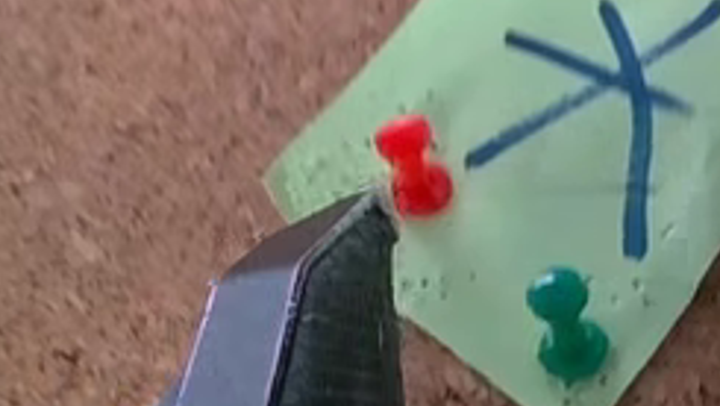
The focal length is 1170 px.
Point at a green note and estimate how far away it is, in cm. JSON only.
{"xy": [621, 48], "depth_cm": 15.5}
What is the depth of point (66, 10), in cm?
17.0
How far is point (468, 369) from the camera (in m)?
0.14
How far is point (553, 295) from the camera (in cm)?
13.1
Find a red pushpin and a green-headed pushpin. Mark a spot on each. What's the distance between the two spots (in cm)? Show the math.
Red pushpin: pixel (424, 186), depth ≈ 14.5 cm
Green-headed pushpin: pixel (574, 348), depth ≈ 13.4 cm
Difference in the image plane ≈ 2.5 cm
Depth difference = 14.5 - 13.4 = 1.1 cm
Straight-line distance = √(difference in the image plane² + depth difference²) = √(2.5² + 1.1²) = 2.7 cm
